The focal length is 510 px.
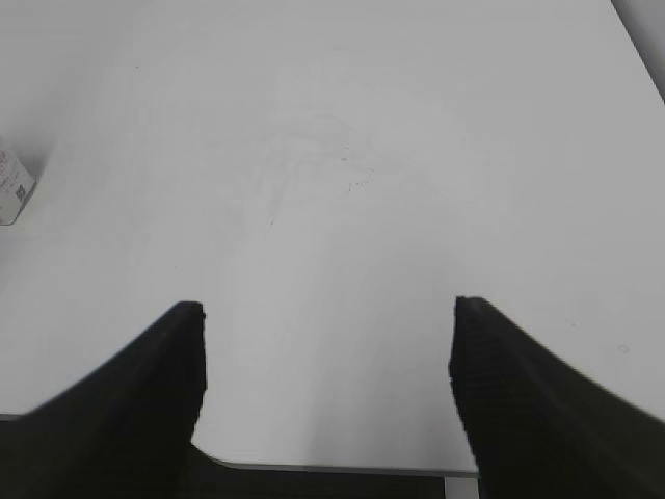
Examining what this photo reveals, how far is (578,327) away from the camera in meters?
0.372

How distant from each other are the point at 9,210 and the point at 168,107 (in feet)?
0.575

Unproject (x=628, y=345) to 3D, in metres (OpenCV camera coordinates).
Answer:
(0.207, 0.081, 0.364)

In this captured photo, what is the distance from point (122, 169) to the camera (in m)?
0.471

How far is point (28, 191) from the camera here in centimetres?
45.2

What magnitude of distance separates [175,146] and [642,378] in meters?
0.429

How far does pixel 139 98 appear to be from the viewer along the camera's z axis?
1.742ft

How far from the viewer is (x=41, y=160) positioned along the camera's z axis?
0.480 meters

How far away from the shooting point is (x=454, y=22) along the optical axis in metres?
0.602

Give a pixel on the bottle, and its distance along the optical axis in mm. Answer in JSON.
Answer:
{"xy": [12, 184], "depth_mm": 430}

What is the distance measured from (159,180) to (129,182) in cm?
2.7

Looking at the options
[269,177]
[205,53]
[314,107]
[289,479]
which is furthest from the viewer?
[205,53]

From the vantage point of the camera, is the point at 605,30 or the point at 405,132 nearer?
the point at 405,132

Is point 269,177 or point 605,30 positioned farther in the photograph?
point 605,30

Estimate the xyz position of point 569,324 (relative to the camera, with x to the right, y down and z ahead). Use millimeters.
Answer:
(171, 69, 374)

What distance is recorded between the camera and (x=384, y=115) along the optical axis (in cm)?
50.9

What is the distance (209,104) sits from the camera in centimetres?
52.4

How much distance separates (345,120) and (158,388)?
0.440 metres
